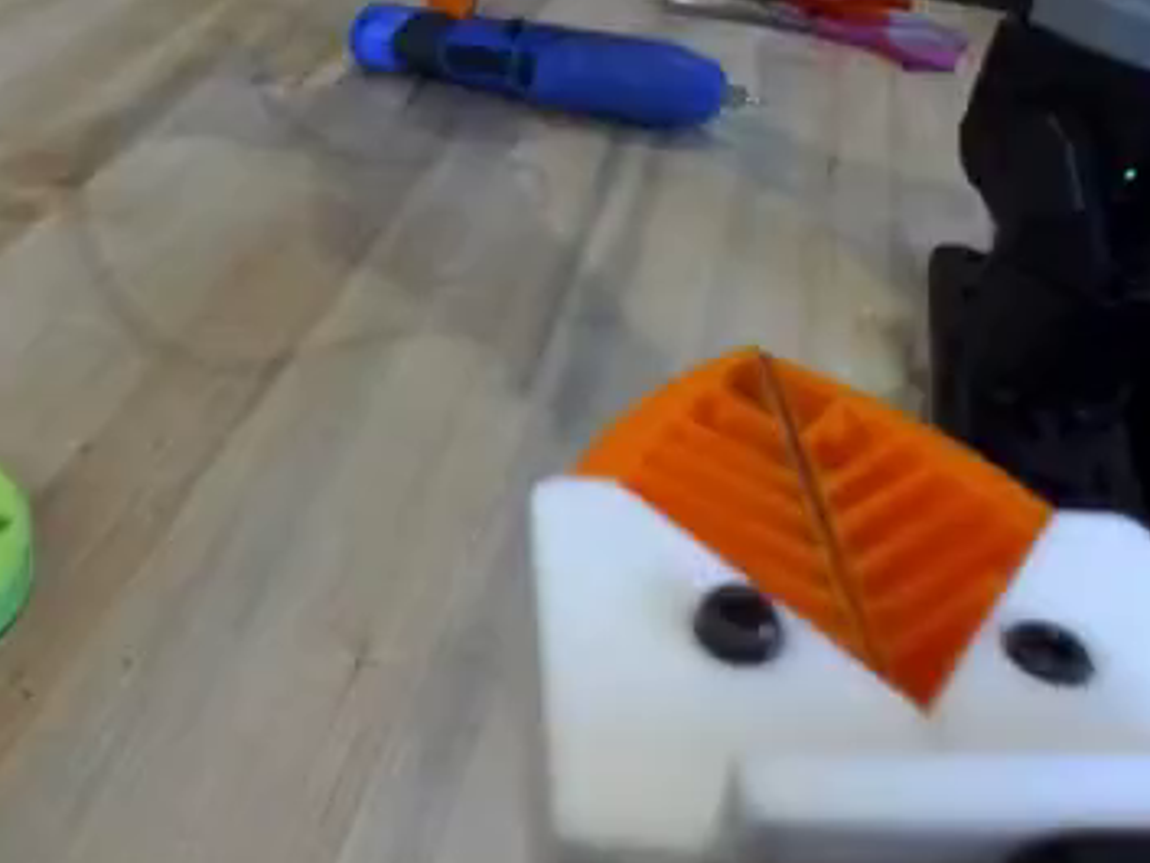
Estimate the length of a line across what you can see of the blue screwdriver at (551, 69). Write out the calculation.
Physical size ≈ 23.4 cm
Edge pixels: (354, 42), (751, 98)
Size in the image = √((751 − 354)² + (98 − 42)²) = 401 px
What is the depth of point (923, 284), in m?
0.55
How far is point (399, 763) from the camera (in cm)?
31.9
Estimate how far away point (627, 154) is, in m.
0.62
